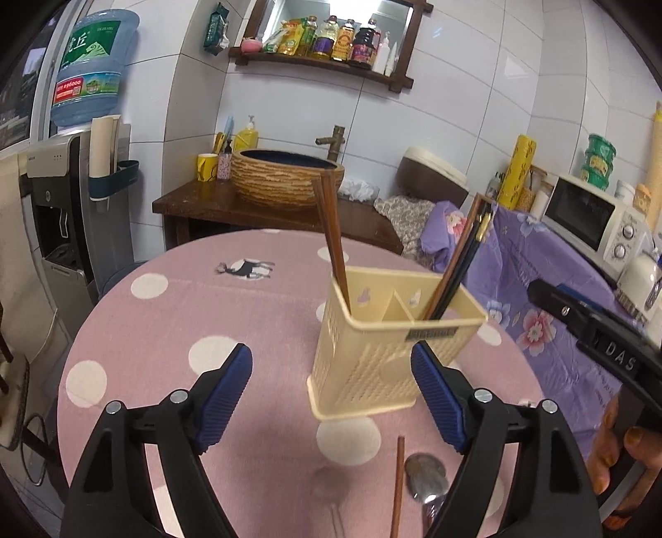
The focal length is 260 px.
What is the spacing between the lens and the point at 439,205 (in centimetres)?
75.6

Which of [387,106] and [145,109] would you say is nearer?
[145,109]

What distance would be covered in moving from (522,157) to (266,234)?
106.7 centimetres

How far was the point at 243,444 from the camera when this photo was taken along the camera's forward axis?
19.8 cm

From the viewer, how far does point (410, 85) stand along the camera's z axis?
0.786 meters

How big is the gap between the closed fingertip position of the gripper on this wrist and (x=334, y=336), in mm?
65

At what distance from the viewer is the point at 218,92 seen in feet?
2.521

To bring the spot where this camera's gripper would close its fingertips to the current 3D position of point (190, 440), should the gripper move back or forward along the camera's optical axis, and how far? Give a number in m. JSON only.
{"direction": "back", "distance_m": 0.076}

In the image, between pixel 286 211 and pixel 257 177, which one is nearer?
pixel 257 177

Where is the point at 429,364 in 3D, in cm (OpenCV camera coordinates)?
(3.9, 3.5, 9.3)

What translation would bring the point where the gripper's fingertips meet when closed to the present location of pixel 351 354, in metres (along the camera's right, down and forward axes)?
(0.015, 0.020, 0.047)

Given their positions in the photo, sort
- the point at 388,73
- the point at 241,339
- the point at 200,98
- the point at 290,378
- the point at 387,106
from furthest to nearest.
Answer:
the point at 387,106
the point at 388,73
the point at 200,98
the point at 241,339
the point at 290,378

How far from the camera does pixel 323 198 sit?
175 millimetres

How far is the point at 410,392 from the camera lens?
0.252 m

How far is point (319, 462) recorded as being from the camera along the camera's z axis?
200 millimetres

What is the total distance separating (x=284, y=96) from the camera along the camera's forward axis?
84.1 cm

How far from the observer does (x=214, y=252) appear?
0.463 m

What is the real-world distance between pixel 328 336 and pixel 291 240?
0.402 m

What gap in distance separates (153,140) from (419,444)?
37.81 inches

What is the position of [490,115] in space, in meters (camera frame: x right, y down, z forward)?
(0.757, -0.774, 0.849)

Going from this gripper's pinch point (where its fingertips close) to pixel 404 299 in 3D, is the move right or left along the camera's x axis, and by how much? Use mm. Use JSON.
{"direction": "right", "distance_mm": 74}

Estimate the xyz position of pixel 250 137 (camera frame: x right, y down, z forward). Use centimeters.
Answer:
(-32.7, -56.6, 87.3)

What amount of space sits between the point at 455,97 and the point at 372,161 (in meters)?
0.517

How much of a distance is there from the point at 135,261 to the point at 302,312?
0.848m

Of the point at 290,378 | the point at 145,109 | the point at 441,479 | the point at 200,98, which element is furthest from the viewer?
the point at 200,98

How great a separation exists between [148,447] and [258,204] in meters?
0.685
